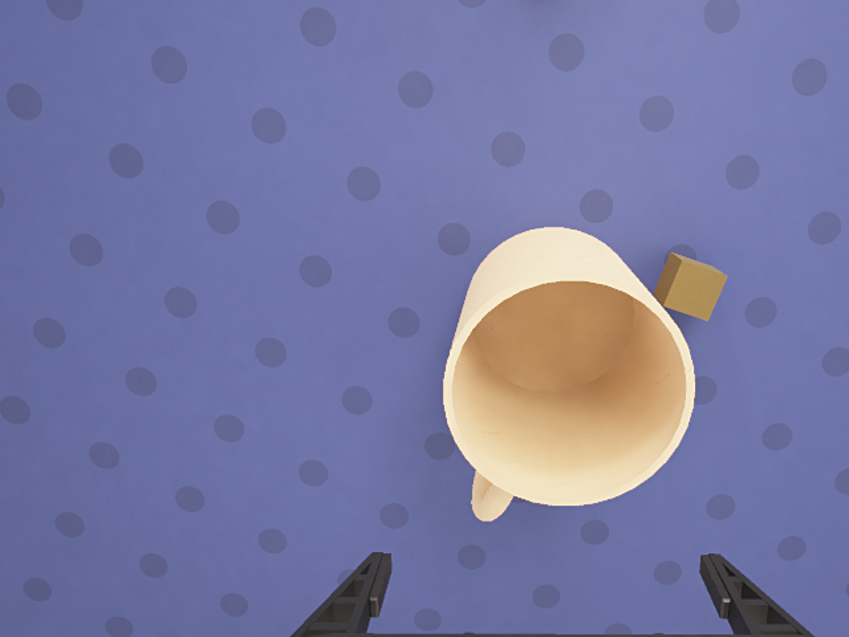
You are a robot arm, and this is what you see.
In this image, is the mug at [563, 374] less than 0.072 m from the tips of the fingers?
no

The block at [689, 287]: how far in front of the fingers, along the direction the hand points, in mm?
148 mm

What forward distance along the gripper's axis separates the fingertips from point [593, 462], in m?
0.089 m

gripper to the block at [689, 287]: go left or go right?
right

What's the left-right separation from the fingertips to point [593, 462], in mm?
24 mm to the right

